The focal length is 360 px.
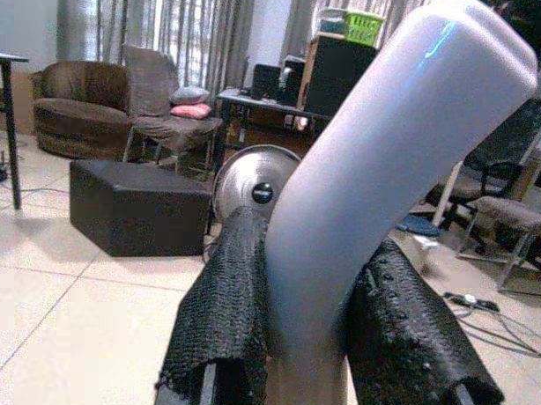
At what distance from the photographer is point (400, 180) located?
64 mm

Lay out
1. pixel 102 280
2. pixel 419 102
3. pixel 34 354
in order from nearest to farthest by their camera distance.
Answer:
pixel 419 102
pixel 34 354
pixel 102 280

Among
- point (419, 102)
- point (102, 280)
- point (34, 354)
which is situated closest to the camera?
point (419, 102)

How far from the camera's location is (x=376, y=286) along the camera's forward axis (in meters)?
0.068

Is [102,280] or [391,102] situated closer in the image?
[391,102]

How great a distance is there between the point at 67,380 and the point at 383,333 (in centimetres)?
97.7

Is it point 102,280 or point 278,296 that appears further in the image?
point 102,280

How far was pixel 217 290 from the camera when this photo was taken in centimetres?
6.0

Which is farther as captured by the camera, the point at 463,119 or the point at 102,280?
the point at 102,280

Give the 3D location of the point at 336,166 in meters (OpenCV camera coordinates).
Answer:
(0.012, -0.007, 0.067)

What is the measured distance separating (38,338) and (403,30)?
1108 millimetres

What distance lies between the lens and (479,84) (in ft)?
0.198

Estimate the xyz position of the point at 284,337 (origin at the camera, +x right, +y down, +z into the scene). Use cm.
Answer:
(0.3, 2.8, 7.5)

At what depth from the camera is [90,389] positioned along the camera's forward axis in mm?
805

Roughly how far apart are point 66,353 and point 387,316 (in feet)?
3.395

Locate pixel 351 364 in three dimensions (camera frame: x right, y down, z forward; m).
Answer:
(0.017, 0.034, 0.074)

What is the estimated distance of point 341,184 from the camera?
66 mm

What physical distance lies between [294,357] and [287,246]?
25 millimetres

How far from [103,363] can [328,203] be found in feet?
3.249

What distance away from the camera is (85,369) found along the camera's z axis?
33.43 inches

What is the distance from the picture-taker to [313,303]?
7.0cm

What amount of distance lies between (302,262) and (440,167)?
0.031 metres

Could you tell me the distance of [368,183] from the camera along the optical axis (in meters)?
0.064
